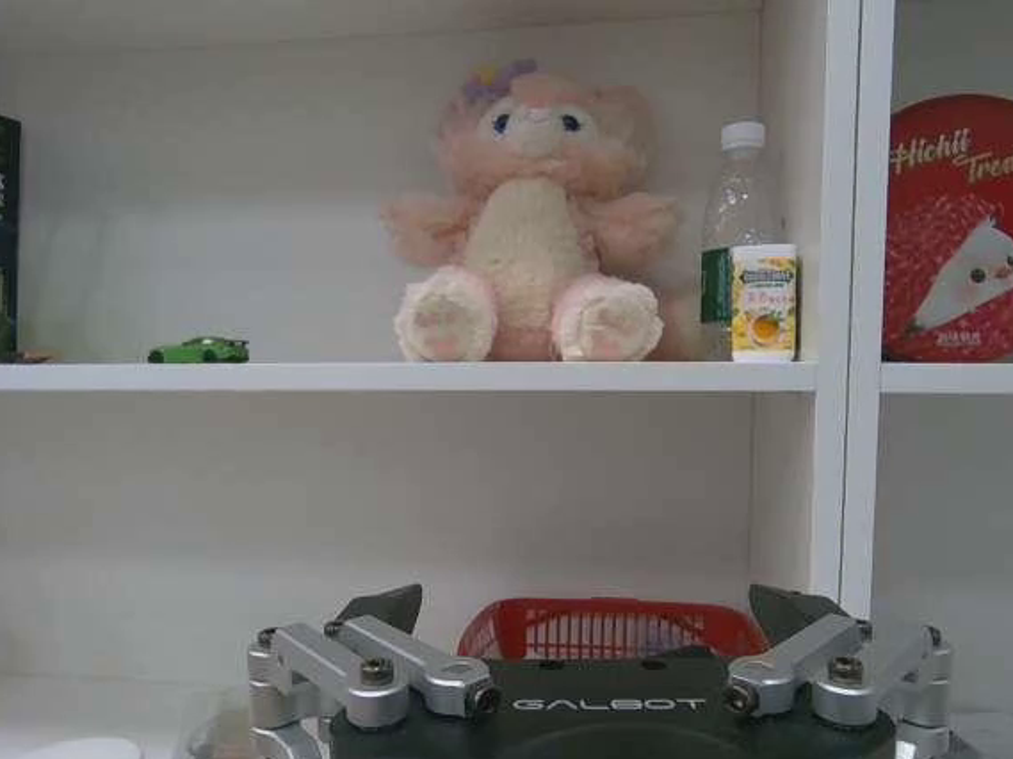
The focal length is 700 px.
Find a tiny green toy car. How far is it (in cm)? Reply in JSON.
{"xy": [202, 350], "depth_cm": 57.4}
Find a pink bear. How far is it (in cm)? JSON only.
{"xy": [527, 221], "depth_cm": 55.9}
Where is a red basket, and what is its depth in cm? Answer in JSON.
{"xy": [602, 628], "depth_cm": 69.4}
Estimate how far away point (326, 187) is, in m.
0.700
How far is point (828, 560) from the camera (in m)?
0.439
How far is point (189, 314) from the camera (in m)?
0.729
